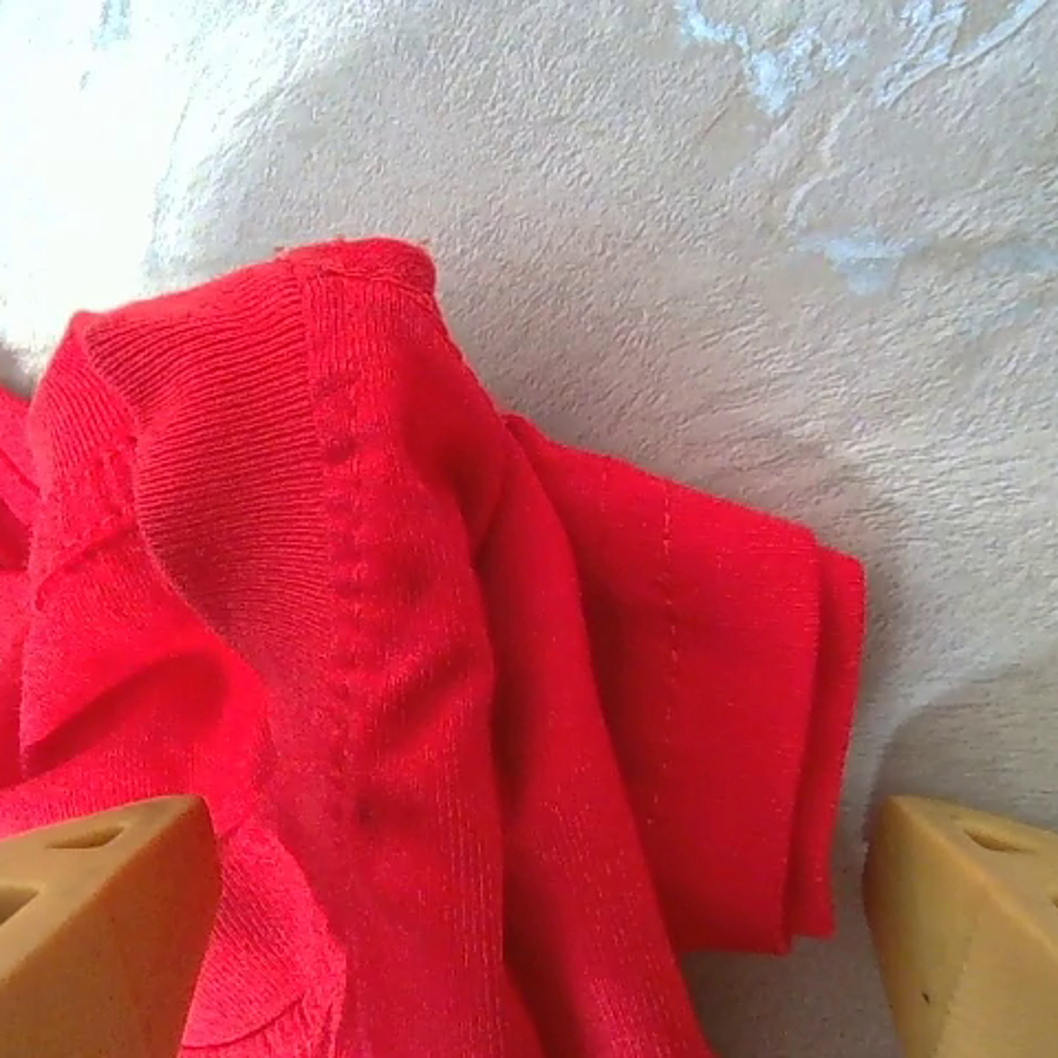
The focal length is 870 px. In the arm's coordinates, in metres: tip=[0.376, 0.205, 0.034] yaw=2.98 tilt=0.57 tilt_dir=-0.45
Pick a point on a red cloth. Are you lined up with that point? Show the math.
Red cloth: pixel (499, 695)
Where the gripper would land: (541, 836)
Offset right in the image ≈ 0.001 m
Offset up in the image ≈ 0.021 m
Image right, in the arm's axes = (cos(yaw), sin(yaw)) = (cos(2.98), sin(2.98)) = (-0.987, 0.161)
Image up, in the arm's axes = (-sin(yaw), cos(yaw)) = (-0.161, -0.987)
Move = offset right × image right + offset up × image up = 0.001 × (-0.987, 0.161) + 0.021 × (-0.161, -0.987) = (-0.004, -0.021) m
Target = tip + move = (0.376, 0.205) + (-0.004, -0.021) = (0.372, 0.184) m
Distance to move = √((-0.004)² + (-0.021)²) = 0.021 m
Lined up (within 0.02 m)? 0.021 ≥ 0.02, so no
